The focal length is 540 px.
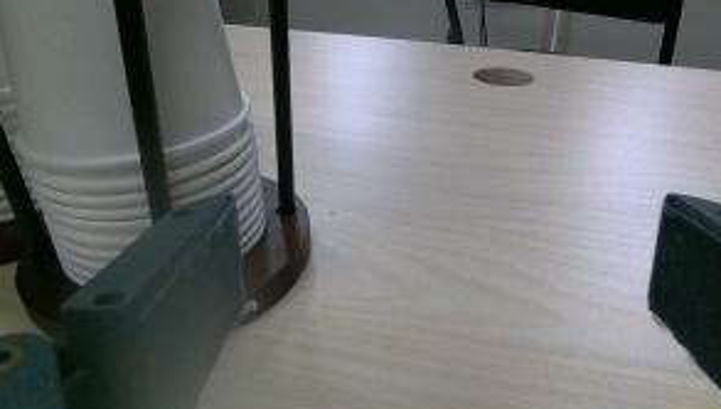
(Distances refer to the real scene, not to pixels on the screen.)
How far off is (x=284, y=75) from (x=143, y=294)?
145 mm

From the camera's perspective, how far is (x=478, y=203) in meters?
0.256

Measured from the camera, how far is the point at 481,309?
193 millimetres

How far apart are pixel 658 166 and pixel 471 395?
199mm

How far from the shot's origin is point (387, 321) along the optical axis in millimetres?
189

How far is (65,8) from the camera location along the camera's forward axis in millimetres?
148

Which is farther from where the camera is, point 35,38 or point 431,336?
point 431,336

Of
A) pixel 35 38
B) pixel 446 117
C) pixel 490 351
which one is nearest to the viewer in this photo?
pixel 35 38

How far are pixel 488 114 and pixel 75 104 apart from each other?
0.849 feet

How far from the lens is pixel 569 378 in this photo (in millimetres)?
164

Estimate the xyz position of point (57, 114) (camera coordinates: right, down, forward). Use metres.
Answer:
(-0.089, -0.027, 0.163)

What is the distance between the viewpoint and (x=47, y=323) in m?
0.183

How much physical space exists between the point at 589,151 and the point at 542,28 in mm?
1274

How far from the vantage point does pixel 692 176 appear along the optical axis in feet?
0.901

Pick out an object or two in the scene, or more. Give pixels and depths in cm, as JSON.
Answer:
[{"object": "stacked white cups", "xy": [114, 80], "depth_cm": 15.6}]

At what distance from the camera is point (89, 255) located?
0.183m

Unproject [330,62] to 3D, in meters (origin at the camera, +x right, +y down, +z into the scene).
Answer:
(-0.024, -0.122, 0.459)

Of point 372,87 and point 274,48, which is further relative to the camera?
point 372,87
